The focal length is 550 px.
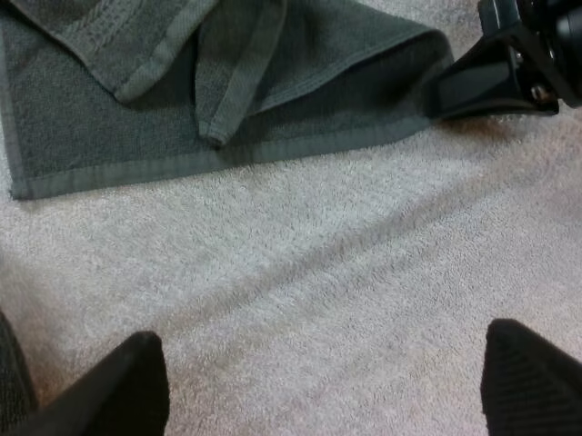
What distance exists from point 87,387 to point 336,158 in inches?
11.95

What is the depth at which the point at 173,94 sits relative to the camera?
0.353 m

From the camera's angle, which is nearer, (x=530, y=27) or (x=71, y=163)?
(x=530, y=27)

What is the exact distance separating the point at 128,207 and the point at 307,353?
0.457 feet

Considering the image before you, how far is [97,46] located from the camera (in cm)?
35.1

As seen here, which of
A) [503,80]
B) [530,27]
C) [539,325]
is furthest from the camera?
[539,325]

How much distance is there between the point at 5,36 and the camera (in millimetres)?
349

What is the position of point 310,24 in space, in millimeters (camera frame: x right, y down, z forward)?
(5, -137, 373)

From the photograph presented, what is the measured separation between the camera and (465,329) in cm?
35.2

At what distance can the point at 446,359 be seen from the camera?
13.59 inches

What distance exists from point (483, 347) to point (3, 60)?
0.350 m

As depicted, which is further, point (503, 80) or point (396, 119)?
point (396, 119)

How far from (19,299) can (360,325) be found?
0.197m

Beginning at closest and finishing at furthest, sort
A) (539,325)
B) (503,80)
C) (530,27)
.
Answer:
(530,27)
(503,80)
(539,325)

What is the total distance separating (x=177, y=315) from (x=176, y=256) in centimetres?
3.5

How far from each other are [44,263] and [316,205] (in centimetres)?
16.5

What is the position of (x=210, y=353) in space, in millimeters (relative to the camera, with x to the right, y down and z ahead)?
(-53, 73, 321)

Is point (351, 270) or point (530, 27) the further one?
point (351, 270)

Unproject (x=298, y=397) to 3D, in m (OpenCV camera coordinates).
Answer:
(-0.002, 0.099, 0.324)

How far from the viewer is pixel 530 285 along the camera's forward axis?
1.207 feet

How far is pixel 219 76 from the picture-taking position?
13.68 inches

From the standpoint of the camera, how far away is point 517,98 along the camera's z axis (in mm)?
316

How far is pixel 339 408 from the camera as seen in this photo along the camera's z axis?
0.326 meters
